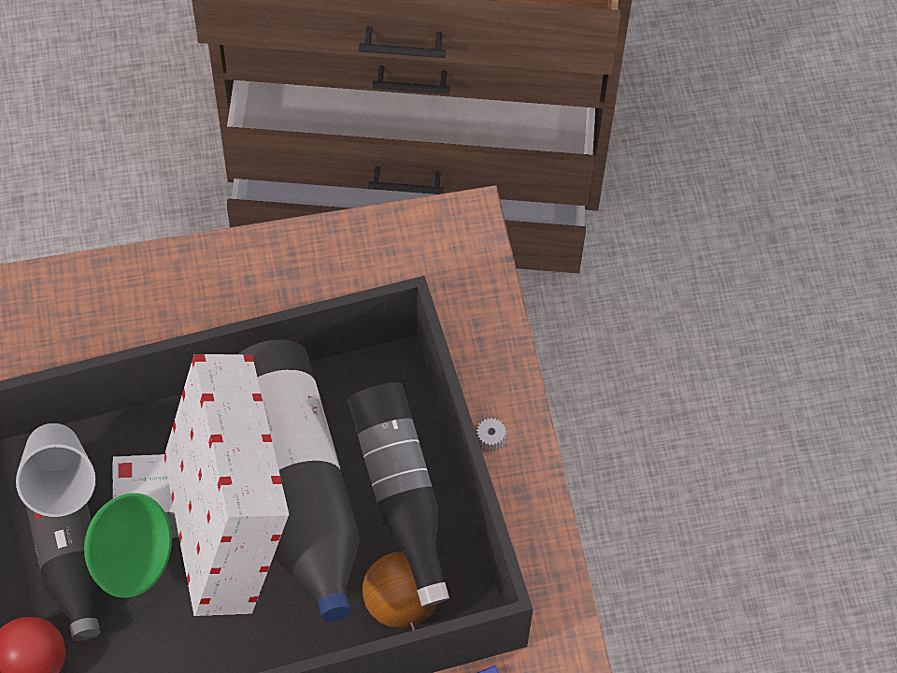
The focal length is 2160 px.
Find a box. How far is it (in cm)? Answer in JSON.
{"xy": [224, 484], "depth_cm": 208.9}
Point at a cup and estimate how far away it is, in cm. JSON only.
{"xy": [54, 472], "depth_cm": 230.4}
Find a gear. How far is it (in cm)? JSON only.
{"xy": [491, 429], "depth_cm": 240.2}
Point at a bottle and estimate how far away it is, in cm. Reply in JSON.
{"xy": [307, 478], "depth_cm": 220.3}
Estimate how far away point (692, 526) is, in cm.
311.2
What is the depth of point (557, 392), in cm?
320.5
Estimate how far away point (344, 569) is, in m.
2.18
